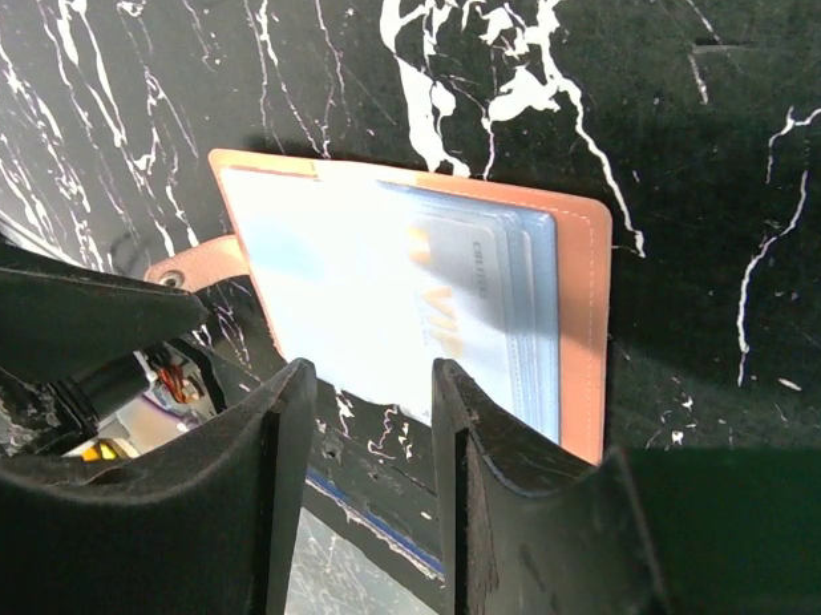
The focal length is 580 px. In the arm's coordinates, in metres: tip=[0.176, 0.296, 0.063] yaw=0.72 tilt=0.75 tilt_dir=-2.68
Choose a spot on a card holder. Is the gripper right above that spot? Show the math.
Card holder: at (412, 268)
Where the gripper would land: (468, 291)
Offset right in the picture: about -0.022 m
Offset up in the picture: about -0.002 m
Picture right, in the arm's axes = (cos(yaw), sin(yaw)) = (cos(0.72), sin(0.72)) = (0.752, 0.659)
Picture up, in the arm's axes = (-sin(yaw), cos(yaw)) = (-0.659, 0.752)
Move = offset right * picture right + offset up * picture up = -0.022 * (0.752, 0.659) + (-0.002) * (-0.659, 0.752) = (-0.015, -0.016) m
Goal = tip + move = (0.176, 0.296) + (-0.015, -0.016) = (0.161, 0.280) m
Distance to move = sqrt((-0.015)^2 + (-0.016)^2) = 0.022 m
Lined up (within 0.02 m)? 0.022 >= 0.02, so no
